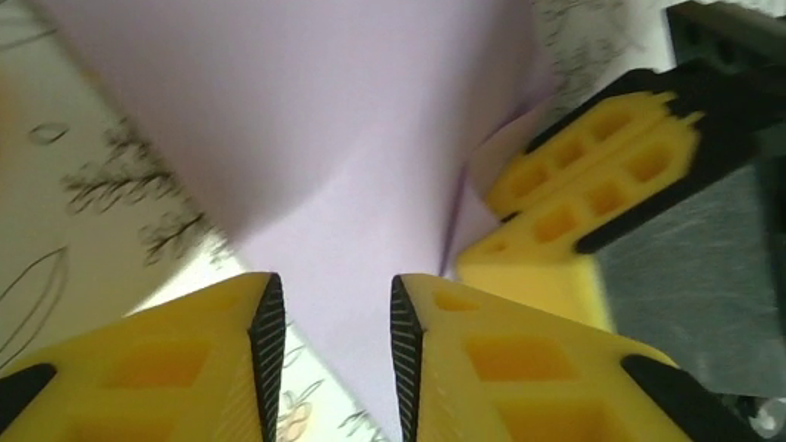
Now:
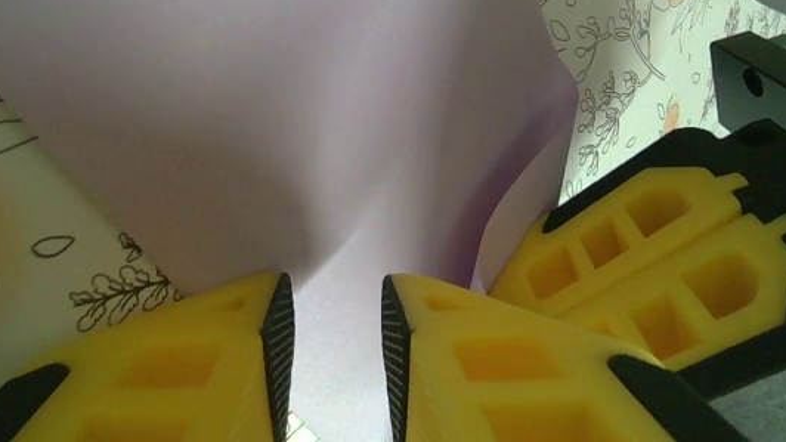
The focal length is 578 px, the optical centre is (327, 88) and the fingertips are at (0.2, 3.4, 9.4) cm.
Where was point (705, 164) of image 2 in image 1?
[646, 88]
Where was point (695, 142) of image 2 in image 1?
[641, 76]
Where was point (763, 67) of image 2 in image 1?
[699, 22]
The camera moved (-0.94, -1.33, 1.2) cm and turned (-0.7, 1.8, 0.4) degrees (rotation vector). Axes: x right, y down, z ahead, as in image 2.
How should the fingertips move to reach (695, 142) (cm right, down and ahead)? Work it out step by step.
In image 1: (641, 76)
Lens distortion: small
Corrected for the turn = (641, 76) rotated by (0.7, -1.8, -0.4) degrees = (618, 67)
Parallax in x = 618 - 695 = -77 px
Pixels from centre = 618 - 327 = 291 px
Depth = (focal length * move right - pixels from centre * move ahead) / parallax = (578 * (-0.94) - 291 * 1.2) / (-77) = (-543.32 - 349.2) / (-77) = -892.52 / (-77) = 11.6 cm
Right of the camera = (x - centre x) * depth / focal length = (695 - 327) * 11.6 / 578 = 7.4 cm
Down from the camera = (y - centre y) * depth / focal length = (142 - 88) * 11.6 / 578 = 1.1 cm
Offset = (right, down, depth) - fingertips = (7.4, 1.1, 11.6) - (0.2, 3.4, 9.4) = (7.2, -2.3, 2.2) cm
Between the fingers? no
